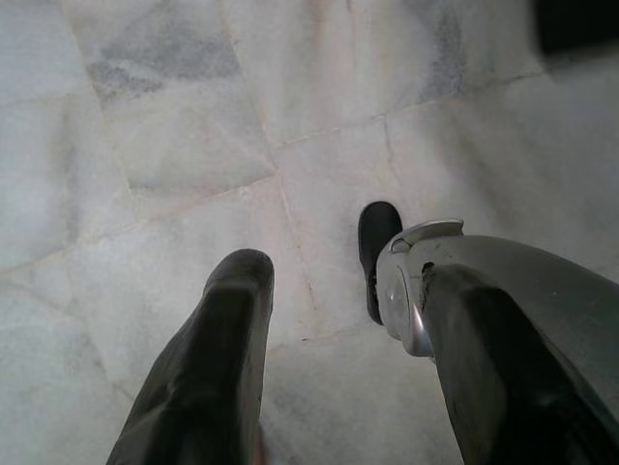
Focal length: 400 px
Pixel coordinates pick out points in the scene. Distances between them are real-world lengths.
distance from the spot at (x=428, y=451) to the spot at (x=247, y=182)	21.3 inches
the spot at (x=439, y=127) distance to camera	25.1 inches
the spot at (x=274, y=165) camera depth	25.7 inches
the spot at (x=86, y=98) z distance from camera	26.5 inches
the spot at (x=76, y=161) depth (from camera)	26.7 inches
the spot at (x=428, y=451) distance from lens	25.7 inches
